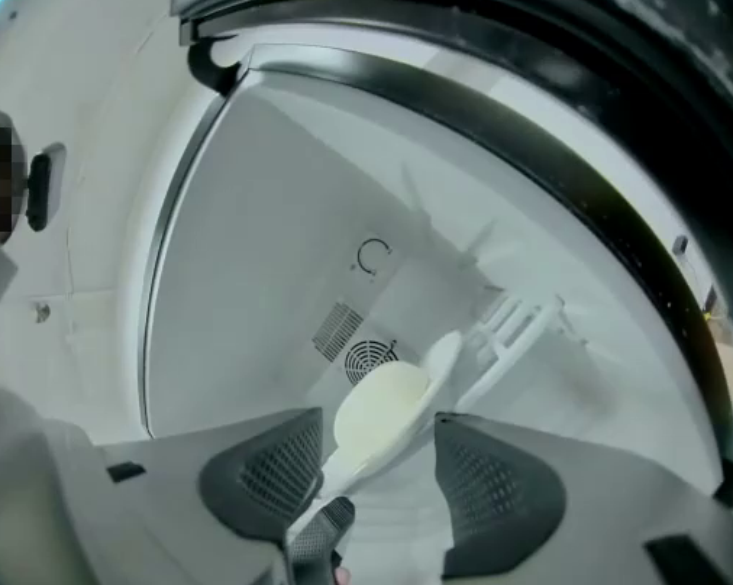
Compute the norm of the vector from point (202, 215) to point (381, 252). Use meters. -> 0.195 m
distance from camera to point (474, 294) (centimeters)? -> 23.5 cm
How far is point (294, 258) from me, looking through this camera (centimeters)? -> 22.3 cm
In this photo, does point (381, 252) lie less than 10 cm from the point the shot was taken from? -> no
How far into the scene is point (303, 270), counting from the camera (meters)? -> 0.252 m
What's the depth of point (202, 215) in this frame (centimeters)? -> 11.6 cm
